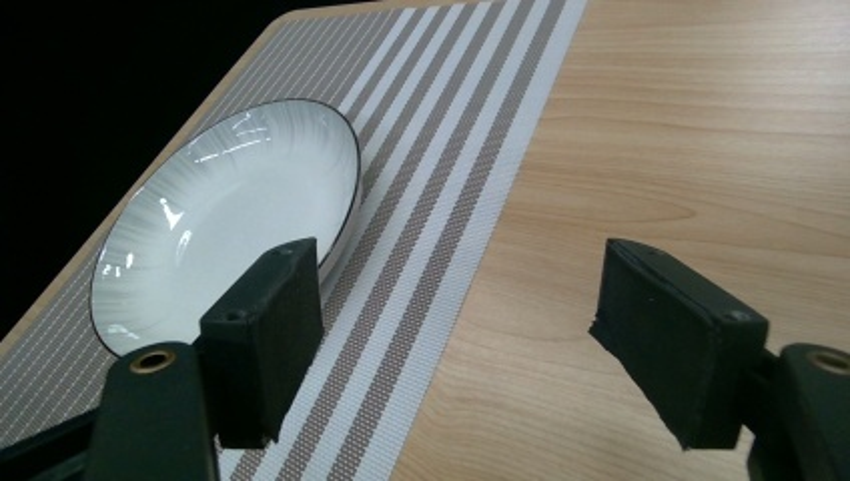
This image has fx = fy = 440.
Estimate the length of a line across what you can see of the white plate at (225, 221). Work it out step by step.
Actual size: about 17.8 cm
Edges: (91, 303), (356, 136)
Apparent size = sqrt((356 - 91)^2 + (303 - 136)^2) = 313 px
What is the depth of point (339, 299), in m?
0.223
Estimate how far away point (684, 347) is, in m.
0.072
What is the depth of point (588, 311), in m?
0.178
